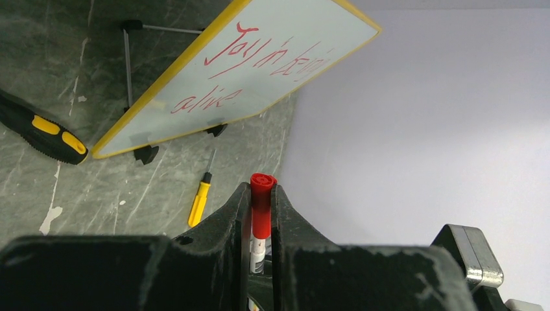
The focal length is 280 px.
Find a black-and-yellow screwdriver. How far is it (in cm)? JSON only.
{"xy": [50, 138], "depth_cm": 25.6}
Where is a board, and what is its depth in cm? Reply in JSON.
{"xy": [272, 42], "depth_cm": 24.5}
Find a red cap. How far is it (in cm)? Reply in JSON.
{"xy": [262, 181], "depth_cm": 13.3}
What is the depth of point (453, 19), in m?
0.725
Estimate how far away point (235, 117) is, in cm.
49.1
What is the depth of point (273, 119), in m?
0.718
